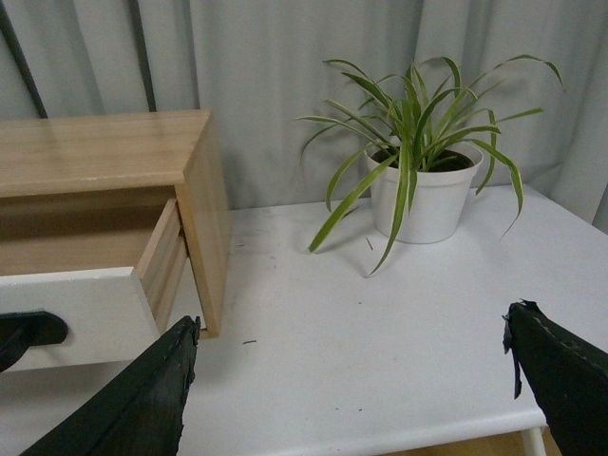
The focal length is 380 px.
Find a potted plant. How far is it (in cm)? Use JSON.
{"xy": [412, 130], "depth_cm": 56.2}
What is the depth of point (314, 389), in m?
0.388
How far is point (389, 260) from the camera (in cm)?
58.0
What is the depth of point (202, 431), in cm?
35.1
